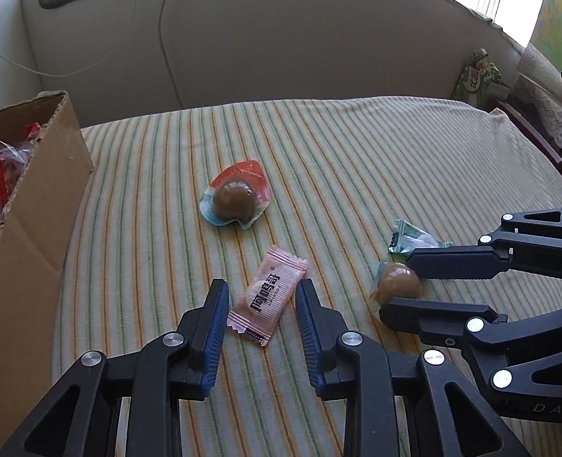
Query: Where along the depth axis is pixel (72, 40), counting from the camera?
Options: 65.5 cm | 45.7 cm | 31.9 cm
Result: 31.9 cm
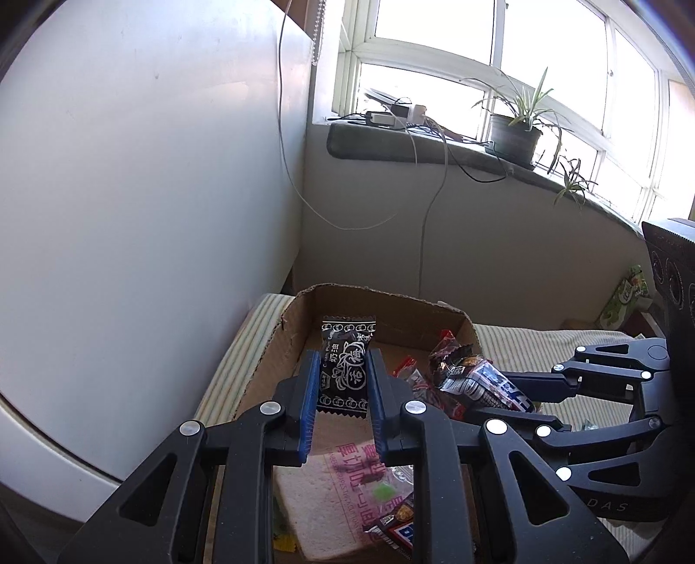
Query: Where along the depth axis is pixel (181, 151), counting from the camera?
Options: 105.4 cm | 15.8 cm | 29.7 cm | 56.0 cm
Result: 15.8 cm
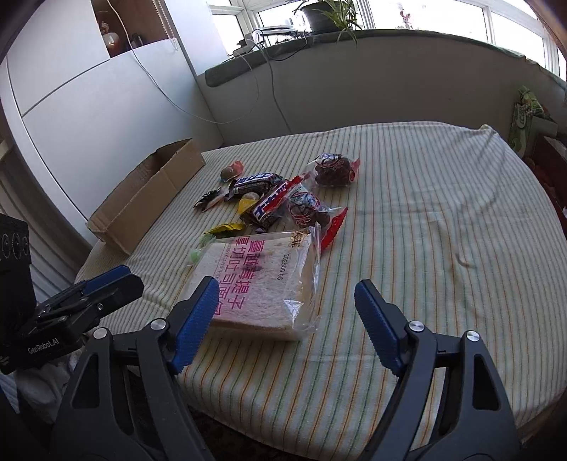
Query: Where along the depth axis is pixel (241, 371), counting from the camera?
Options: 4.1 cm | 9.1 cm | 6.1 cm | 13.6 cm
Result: 13.6 cm
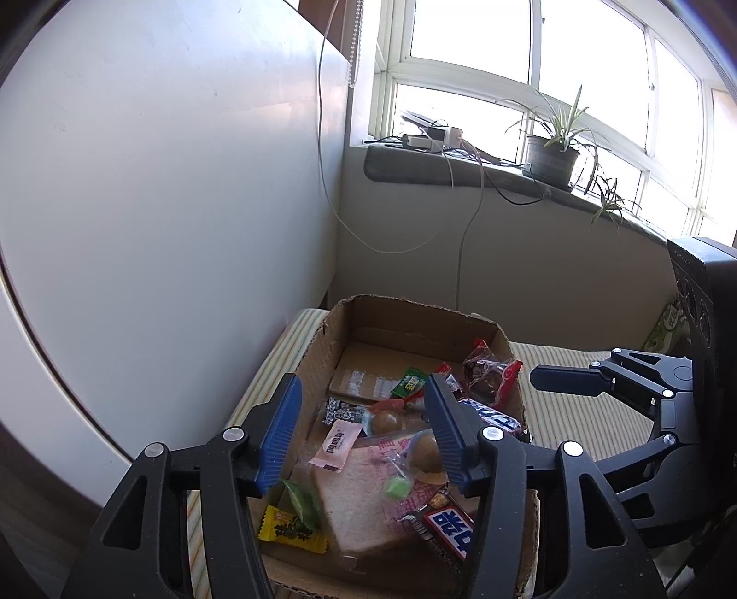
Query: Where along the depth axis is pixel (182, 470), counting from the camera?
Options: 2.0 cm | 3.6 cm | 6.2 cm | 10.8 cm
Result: 6.2 cm
